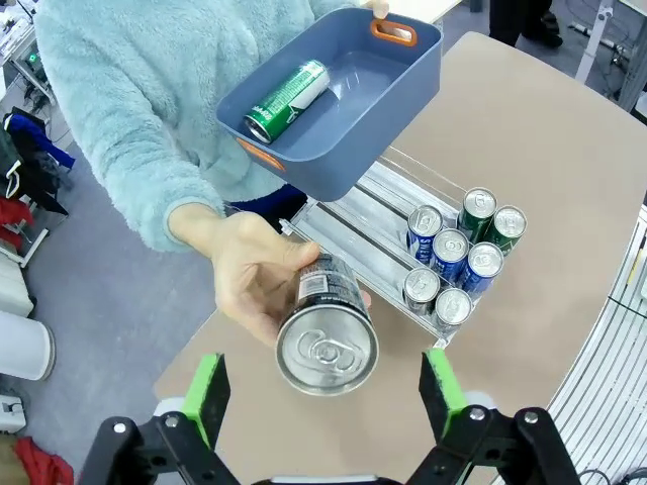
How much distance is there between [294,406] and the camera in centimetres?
59.6

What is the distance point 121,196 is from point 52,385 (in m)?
2.130

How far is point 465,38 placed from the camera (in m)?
0.810

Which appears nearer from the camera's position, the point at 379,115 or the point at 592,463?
the point at 379,115

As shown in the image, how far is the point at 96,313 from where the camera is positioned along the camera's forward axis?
5.855 feet

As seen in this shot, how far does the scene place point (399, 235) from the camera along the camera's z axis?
66.1cm

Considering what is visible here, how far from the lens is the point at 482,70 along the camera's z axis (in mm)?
759

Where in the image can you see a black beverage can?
(326, 338)

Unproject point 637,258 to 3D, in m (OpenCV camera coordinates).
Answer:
(0.762, 0.030, 0.652)

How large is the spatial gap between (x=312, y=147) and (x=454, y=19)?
95.77 inches

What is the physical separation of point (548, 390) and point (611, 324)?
0.946 feet

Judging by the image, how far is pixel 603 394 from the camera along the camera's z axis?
575mm

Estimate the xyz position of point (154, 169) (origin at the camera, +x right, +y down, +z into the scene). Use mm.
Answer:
(-198, -89, 385)

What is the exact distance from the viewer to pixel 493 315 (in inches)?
22.72

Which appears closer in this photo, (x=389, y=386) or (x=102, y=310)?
(x=389, y=386)

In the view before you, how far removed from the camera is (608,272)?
1.795 feet

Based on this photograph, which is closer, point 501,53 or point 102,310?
point 501,53

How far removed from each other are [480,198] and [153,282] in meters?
1.730
